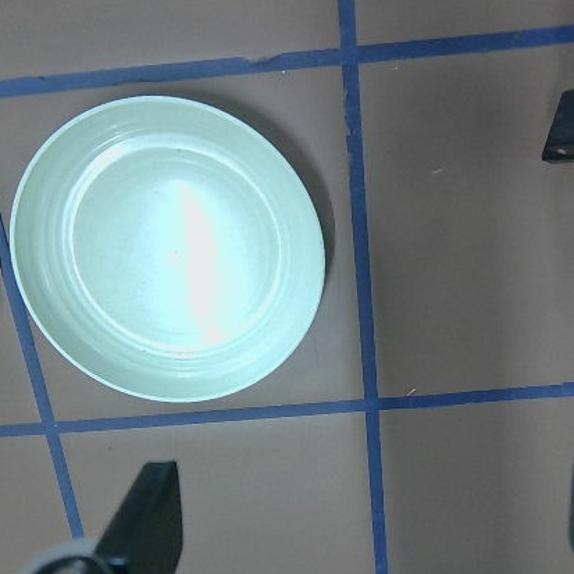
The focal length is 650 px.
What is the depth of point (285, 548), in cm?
51.9
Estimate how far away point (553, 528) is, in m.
0.511
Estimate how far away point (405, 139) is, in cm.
40.6
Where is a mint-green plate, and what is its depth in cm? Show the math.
Position in the image: (167, 239)
Edges: (53, 135), (280, 362)
Size in pixels = √((280 − 53)² + (362 − 135)²) = 321 px
Actual size ≈ 19.6 cm
Depth = focal length × actual size / size in pixels = 650 × 19.6 / 321 = 39.7 cm
